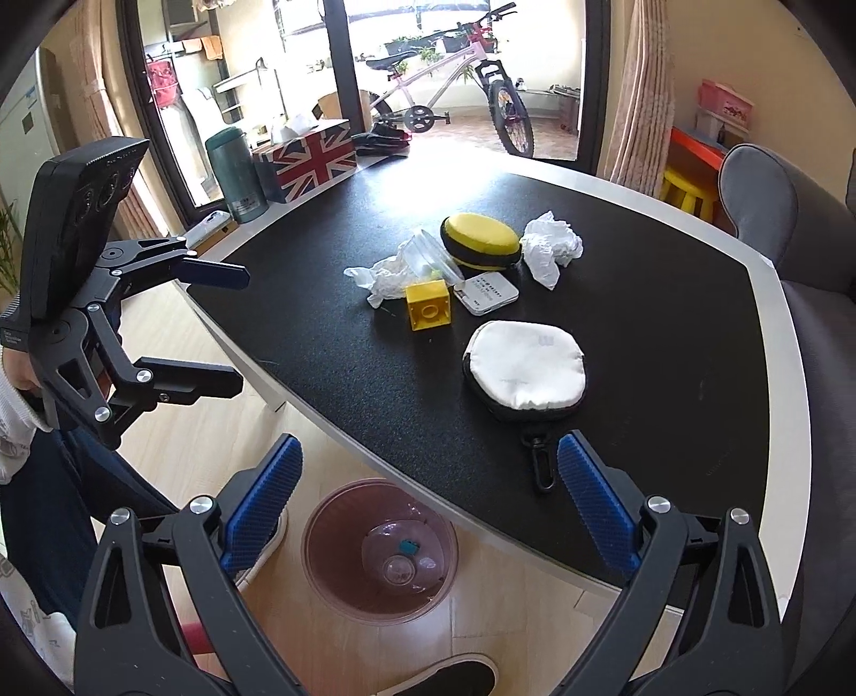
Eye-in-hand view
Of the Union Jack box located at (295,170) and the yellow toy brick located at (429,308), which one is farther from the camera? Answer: Union Jack box
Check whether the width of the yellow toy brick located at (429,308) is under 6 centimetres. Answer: yes
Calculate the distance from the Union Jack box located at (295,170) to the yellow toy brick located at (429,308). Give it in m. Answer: 0.38
